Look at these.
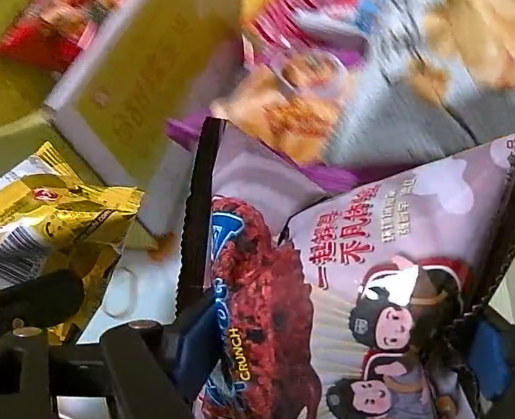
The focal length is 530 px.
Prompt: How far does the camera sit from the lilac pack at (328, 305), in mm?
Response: 111

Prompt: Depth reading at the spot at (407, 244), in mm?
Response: 110

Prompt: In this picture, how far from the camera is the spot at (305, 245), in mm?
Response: 120

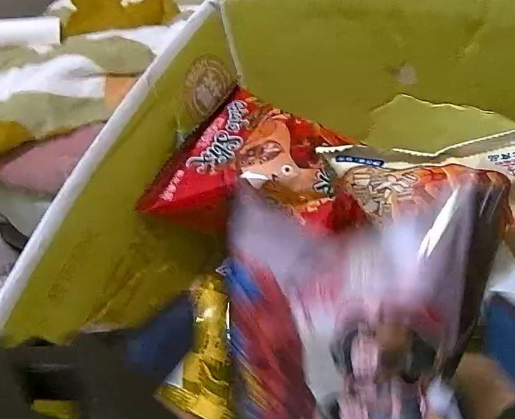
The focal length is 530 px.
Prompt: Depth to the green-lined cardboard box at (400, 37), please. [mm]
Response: 290

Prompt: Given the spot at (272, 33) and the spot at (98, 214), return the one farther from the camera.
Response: spot at (272, 33)

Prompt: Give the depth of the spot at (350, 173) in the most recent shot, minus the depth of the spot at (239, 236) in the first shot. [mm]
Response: 124

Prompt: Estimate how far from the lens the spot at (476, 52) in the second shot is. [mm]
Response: 272

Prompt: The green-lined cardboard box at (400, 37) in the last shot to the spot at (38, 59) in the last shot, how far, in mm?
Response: 727

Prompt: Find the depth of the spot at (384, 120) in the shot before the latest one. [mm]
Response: 205

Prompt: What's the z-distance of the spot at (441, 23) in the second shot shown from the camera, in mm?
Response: 270

